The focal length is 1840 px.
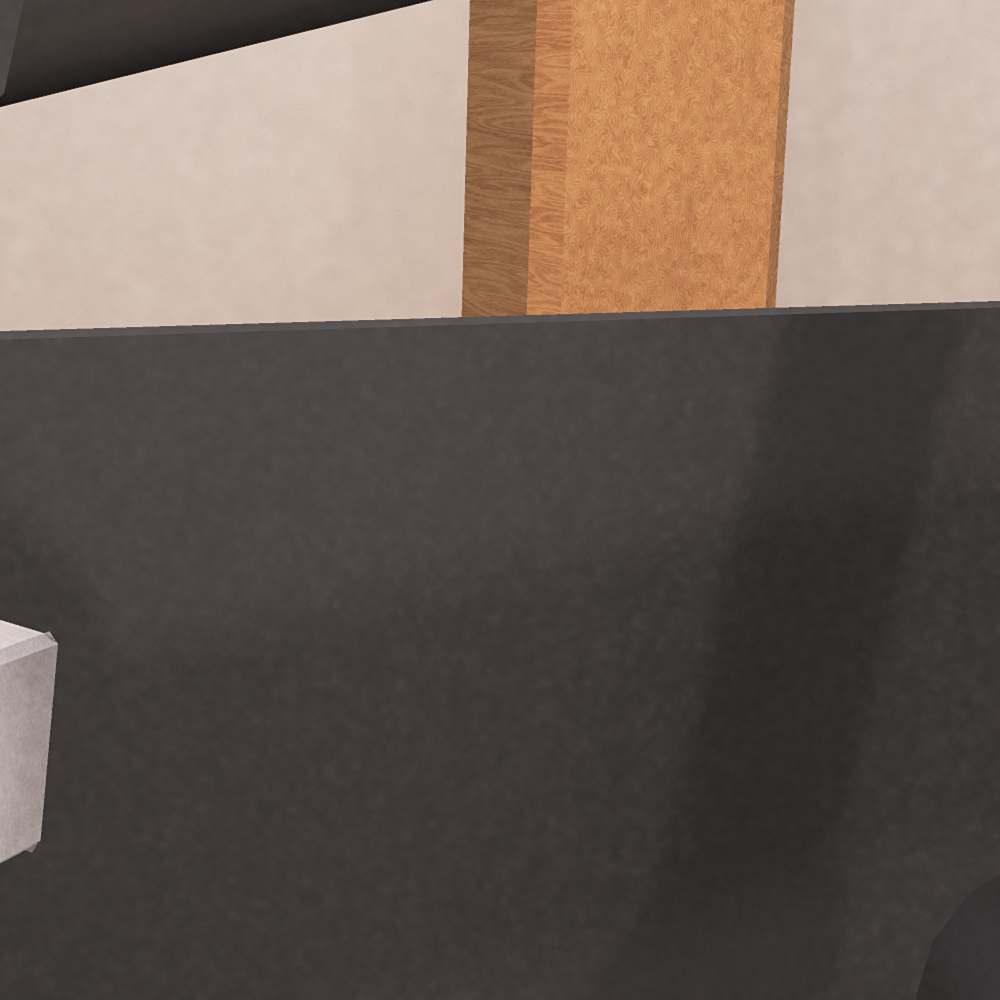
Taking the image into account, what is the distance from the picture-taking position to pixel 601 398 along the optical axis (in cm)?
71.2

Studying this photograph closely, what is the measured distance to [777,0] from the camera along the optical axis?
212.0 cm

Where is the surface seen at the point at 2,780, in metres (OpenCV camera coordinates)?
(-0.114, 0.065, 0.424)

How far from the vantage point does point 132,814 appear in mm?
665

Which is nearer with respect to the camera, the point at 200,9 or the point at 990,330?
the point at 200,9

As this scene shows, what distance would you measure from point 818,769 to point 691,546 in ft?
0.417

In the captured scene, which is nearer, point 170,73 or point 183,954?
point 183,954

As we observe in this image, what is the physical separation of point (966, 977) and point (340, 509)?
0.889ft

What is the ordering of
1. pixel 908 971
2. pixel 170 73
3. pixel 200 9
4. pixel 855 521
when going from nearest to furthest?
pixel 200 9 < pixel 855 521 < pixel 908 971 < pixel 170 73

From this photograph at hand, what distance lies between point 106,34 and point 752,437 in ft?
1.323

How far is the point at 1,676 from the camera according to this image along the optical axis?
41.5 cm

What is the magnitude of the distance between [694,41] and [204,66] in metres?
1.429

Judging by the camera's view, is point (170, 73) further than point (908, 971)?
Yes

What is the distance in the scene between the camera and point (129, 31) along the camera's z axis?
0.399 metres

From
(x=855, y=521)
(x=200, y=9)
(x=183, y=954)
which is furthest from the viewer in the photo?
(x=855, y=521)

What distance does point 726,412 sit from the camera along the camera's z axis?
738 millimetres

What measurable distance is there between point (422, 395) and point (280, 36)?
0.863 ft

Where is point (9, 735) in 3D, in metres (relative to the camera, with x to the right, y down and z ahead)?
(-0.112, 0.054, 0.422)

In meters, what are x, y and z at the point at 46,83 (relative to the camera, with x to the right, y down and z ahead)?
(-0.100, -0.092, 0.406)

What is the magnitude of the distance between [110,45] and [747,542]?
0.419 m

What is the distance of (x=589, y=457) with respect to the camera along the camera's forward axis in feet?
2.347

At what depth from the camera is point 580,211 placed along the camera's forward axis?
207.0 cm

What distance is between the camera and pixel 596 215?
2.080m
